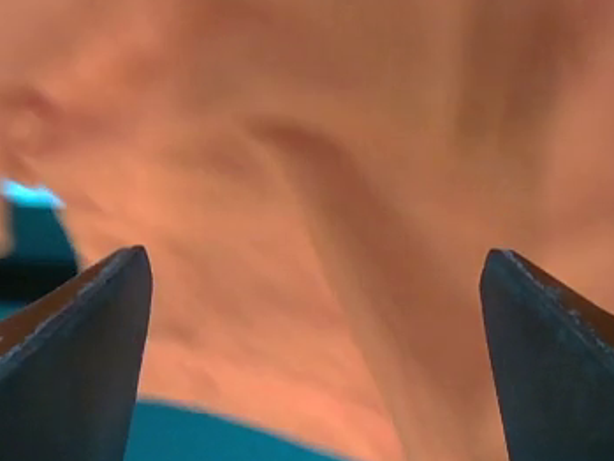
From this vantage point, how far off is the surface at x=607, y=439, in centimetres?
8.7 centimetres.

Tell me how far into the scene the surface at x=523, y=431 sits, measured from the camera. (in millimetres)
118 millimetres.

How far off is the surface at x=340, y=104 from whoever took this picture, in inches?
7.0 inches.

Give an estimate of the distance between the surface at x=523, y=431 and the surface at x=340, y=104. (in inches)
3.7 inches.

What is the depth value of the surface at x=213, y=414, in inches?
8.4 inches.

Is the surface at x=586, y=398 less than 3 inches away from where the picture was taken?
No.

